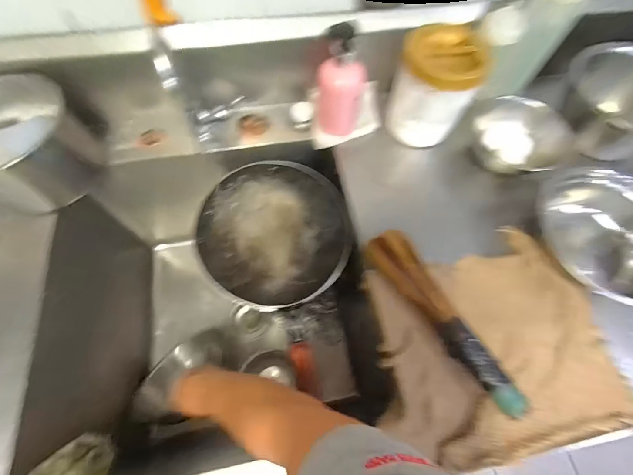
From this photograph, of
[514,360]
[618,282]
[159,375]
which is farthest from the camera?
[159,375]

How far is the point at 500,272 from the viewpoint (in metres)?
0.492

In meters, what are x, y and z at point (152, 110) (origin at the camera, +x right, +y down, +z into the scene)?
(-0.323, -0.249, 0.588)

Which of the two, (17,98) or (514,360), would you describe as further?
(17,98)

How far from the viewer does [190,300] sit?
830 mm

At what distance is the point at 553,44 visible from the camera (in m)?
0.558

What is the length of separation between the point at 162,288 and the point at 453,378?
741 millimetres

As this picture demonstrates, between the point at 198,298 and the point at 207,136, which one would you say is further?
the point at 198,298

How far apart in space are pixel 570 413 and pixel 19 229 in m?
0.899

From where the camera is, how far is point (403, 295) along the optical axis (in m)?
0.458

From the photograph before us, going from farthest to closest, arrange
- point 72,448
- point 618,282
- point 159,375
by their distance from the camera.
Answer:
1. point 159,375
2. point 618,282
3. point 72,448

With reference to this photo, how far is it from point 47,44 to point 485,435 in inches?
33.35

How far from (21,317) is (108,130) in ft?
1.152

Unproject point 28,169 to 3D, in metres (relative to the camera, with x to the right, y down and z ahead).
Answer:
(-0.430, -0.101, 0.444)

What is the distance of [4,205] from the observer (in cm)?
49.7

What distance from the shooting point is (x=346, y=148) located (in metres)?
0.594

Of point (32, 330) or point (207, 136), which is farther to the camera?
point (207, 136)

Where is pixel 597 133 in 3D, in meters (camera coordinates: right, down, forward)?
(0.570, -0.212, 0.605)

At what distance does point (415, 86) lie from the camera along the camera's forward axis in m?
0.506

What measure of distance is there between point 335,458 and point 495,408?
0.927 ft

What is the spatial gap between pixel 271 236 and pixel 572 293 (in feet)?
1.674

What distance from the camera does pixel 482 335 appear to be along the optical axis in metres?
0.474

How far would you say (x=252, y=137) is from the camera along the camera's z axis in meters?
0.623
